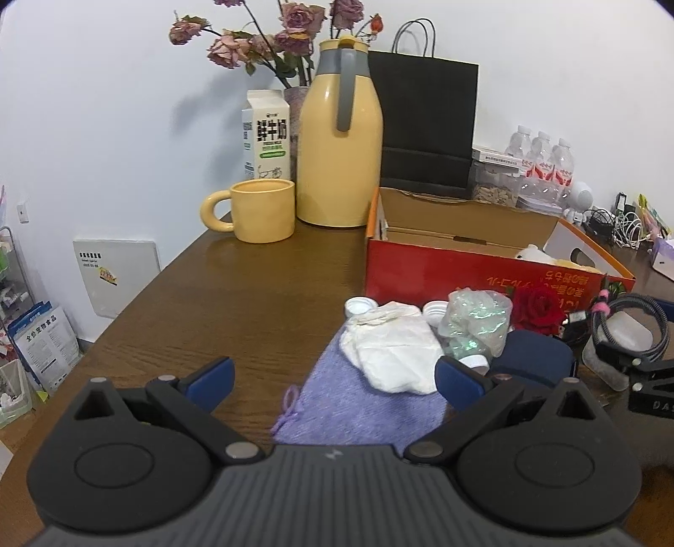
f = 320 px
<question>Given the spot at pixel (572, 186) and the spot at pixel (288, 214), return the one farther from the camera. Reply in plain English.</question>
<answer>Of the spot at pixel (572, 186) and the spot at pixel (288, 214), the more remote from the camera is the spot at pixel (572, 186).</answer>
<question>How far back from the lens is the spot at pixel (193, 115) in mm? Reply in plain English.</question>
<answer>Seen from the camera, the spot at pixel (193, 115) lies at a depth of 656 mm.</answer>
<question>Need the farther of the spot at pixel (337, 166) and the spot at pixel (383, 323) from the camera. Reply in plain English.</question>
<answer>In this photo, of the spot at pixel (337, 166) and the spot at pixel (383, 323), the more distant one is the spot at pixel (337, 166).</answer>
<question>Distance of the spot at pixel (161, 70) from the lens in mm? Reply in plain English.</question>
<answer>The spot at pixel (161, 70) has a depth from the camera of 592 mm.</answer>
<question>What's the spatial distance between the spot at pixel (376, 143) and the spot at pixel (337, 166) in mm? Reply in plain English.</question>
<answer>The segment joining the spot at pixel (376, 143) and the spot at pixel (337, 166) has a length of 77 mm.</answer>
